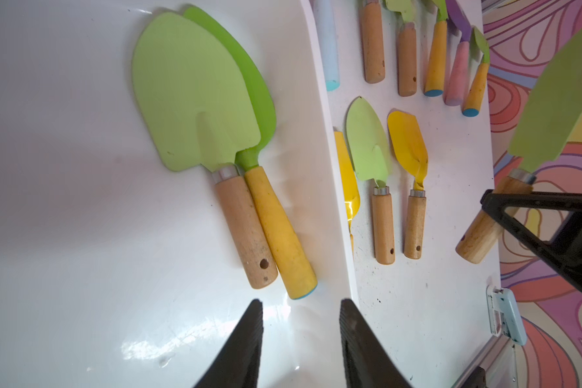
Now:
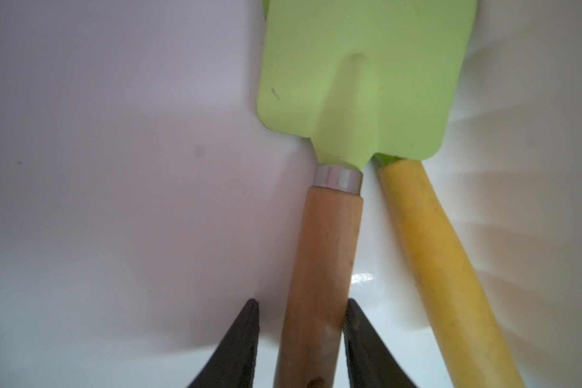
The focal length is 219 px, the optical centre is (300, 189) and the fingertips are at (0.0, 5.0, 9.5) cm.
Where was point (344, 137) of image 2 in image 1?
[216, 153]
